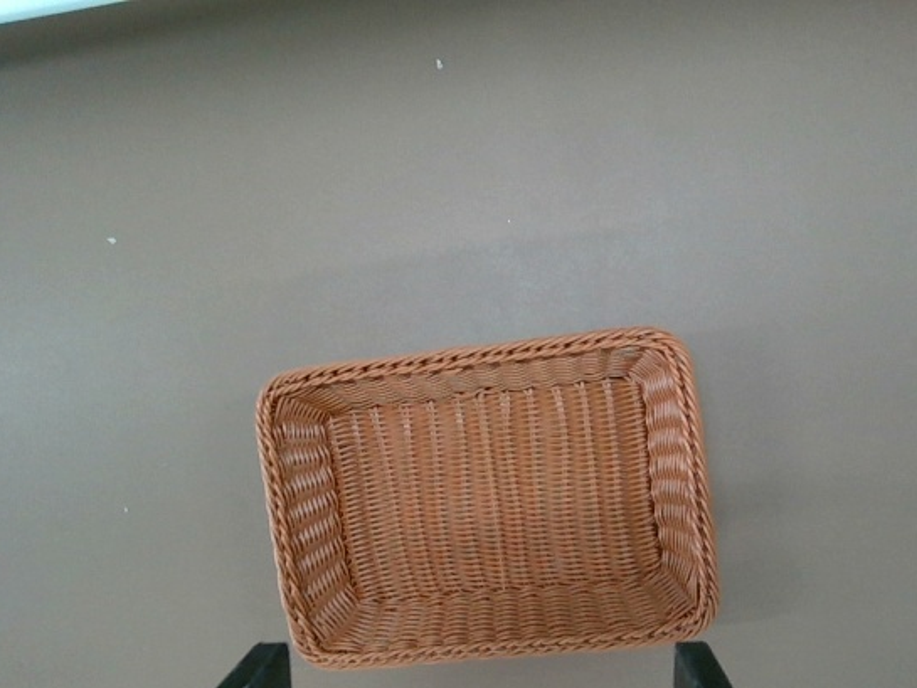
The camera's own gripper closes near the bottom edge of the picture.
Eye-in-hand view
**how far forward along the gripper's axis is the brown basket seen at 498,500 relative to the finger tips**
38.6 centimeters

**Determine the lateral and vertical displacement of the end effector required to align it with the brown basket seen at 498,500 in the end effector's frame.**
1.3 centimeters left; 4.7 centimeters down

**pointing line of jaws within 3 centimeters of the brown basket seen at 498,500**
no

